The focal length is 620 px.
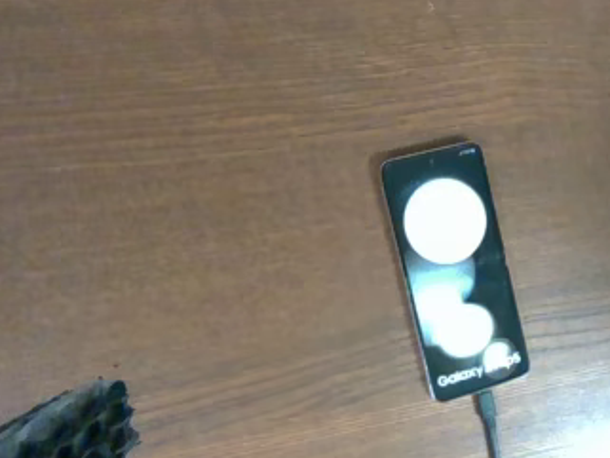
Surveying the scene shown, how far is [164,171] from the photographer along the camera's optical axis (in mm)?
400

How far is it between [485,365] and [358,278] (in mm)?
104

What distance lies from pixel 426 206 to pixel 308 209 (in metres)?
0.08

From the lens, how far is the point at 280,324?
15.91 inches

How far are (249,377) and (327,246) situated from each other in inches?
3.74

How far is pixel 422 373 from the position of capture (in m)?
0.41

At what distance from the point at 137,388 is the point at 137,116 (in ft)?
0.54

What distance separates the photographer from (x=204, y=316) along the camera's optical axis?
1.319 ft

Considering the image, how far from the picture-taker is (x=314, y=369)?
0.41m

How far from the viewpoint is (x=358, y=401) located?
1.335 ft

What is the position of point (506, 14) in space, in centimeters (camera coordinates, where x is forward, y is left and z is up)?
(40.6, -13.8, 14.9)

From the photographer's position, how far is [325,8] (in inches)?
15.79

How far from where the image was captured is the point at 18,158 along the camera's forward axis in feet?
1.30

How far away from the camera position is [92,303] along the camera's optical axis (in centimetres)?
39.9

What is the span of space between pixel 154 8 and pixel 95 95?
64mm

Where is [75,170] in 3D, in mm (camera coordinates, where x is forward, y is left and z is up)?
(398, 133, 35)

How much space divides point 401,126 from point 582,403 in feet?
0.77

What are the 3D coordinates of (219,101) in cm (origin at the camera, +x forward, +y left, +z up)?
(40.0, 5.1, 8.0)
